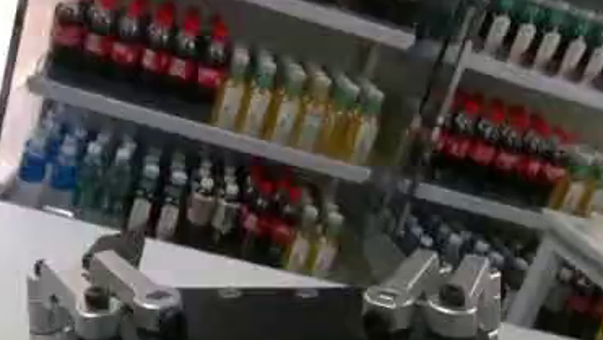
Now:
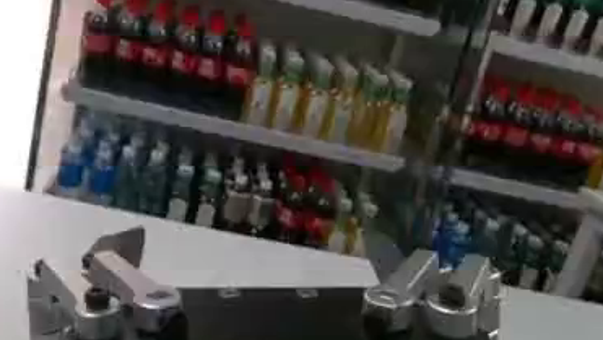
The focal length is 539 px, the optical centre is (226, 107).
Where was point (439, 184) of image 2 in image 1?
[405, 197]
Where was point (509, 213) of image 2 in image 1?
[472, 229]
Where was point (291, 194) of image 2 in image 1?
[257, 200]
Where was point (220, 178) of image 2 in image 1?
[186, 179]
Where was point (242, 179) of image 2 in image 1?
[209, 182]
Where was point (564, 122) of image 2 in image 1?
[532, 142]
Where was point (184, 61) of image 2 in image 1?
[155, 59]
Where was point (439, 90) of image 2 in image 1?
[410, 103]
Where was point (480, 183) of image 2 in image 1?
[445, 198]
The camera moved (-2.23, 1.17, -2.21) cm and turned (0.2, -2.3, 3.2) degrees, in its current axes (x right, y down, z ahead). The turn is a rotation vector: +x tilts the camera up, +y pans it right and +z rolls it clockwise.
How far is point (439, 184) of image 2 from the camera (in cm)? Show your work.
In image 1: (405, 197)
Lens distortion: small
Corrected for the turn = (405, 197) rotated by (-0.2, 2.3, -3.2) degrees = (434, 189)
Disparity in x = 434 - 439 = -5 px, too small to triangulate
Depth ≈ 130.0 cm
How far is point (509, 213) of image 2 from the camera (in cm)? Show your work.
In image 1: (472, 229)
Lens distortion: small
Corrected for the turn = (472, 229) rotated by (-0.2, 2.3, -3.2) degrees = (506, 219)
Disparity in y = 219 - 213 = 6 px, too small to triangulate
Depth ≈ 153.7 cm
